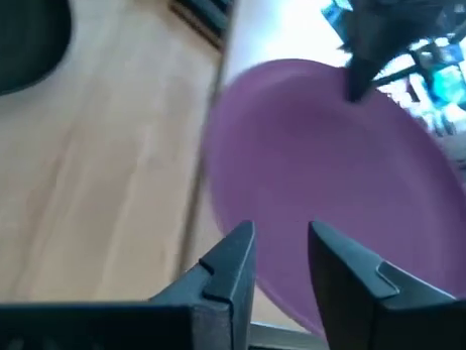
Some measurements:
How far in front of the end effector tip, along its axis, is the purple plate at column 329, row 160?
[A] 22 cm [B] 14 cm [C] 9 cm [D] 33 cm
B

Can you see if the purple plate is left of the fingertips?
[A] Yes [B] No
B

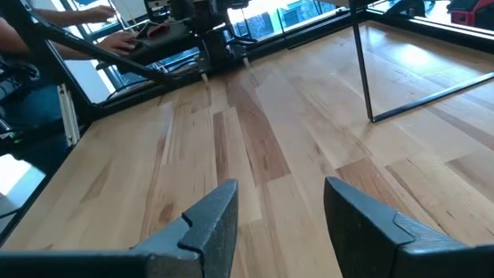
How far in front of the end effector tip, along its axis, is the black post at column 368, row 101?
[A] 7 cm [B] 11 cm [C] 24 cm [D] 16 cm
C

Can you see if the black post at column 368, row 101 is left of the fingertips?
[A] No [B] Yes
A

